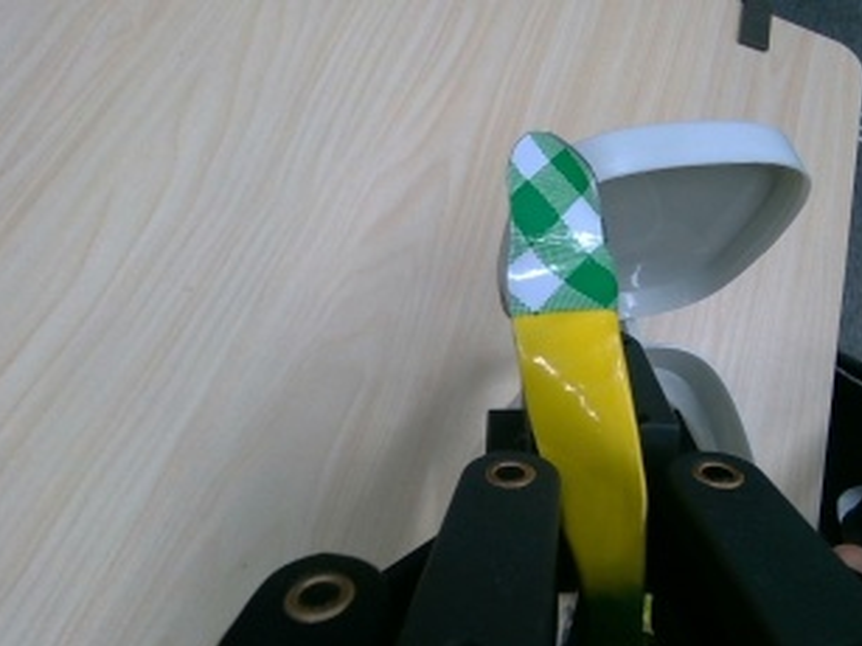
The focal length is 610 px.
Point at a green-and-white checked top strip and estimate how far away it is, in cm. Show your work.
Location: (560, 279)
Endpoints: (511, 225), (598, 218)
Size in the image = √((598 - 511)² + (225 - 218)²) = 87 px
Actual size ≈ 1.3 cm
Depth = focal length · actual size / size in the image = 610 · 1.3 / 87 = 9.1 cm
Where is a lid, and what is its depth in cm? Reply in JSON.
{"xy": [703, 181], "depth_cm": 15.0}
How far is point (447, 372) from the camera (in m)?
0.29
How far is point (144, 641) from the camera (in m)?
0.23
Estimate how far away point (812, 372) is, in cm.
32.6
